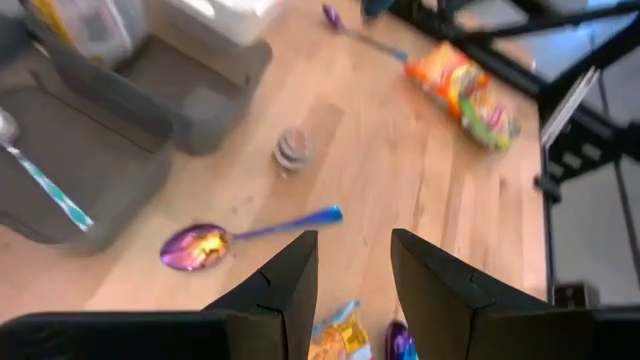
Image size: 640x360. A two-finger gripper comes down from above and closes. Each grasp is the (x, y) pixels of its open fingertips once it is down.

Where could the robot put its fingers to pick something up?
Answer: [[266, 143], [312, 168]]

